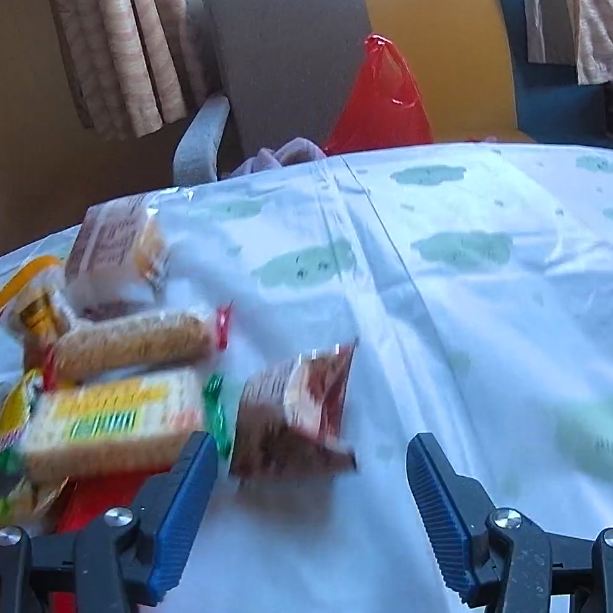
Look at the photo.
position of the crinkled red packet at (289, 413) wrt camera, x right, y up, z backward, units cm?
(-0.8, -2.8, -14.1)
